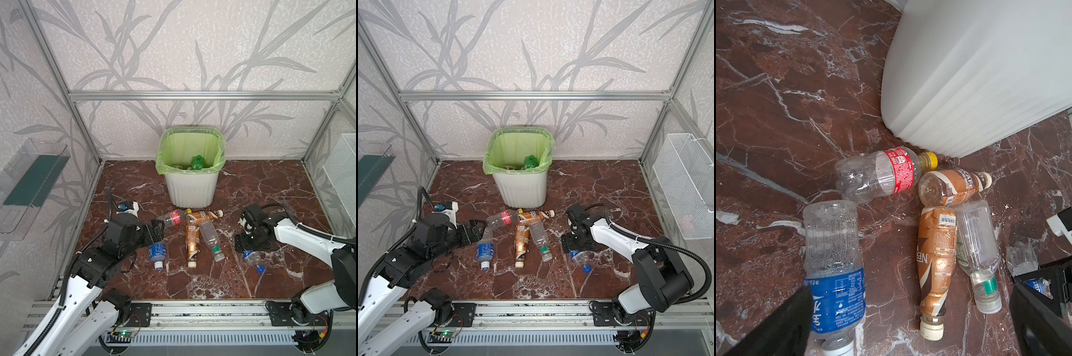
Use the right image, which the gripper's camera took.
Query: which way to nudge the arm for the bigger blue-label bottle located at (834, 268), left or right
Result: left
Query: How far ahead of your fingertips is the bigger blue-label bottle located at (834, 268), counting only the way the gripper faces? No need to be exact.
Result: 9 centimeters
